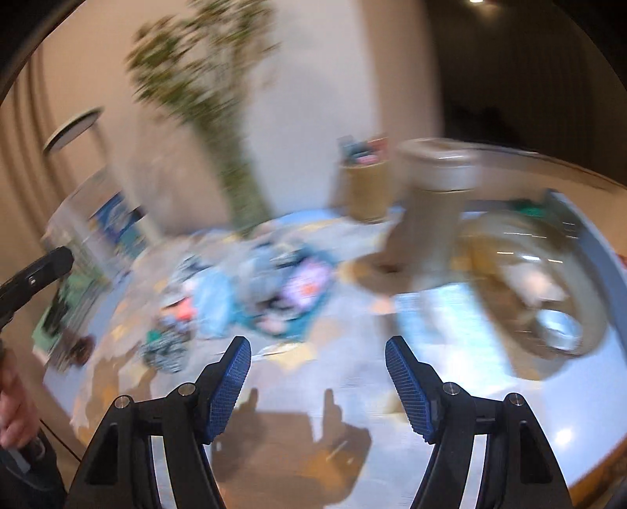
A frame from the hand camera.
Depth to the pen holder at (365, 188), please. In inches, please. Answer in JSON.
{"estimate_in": 15.6}
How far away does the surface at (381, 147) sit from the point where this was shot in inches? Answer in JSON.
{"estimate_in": 15.3}
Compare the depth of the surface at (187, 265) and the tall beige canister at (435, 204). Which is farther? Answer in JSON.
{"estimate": "surface at (187, 265)"}
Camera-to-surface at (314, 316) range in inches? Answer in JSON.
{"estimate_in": 12.5}
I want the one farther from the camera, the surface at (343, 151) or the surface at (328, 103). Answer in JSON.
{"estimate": "surface at (343, 151)"}
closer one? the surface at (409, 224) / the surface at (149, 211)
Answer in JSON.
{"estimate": "surface at (409, 224)"}
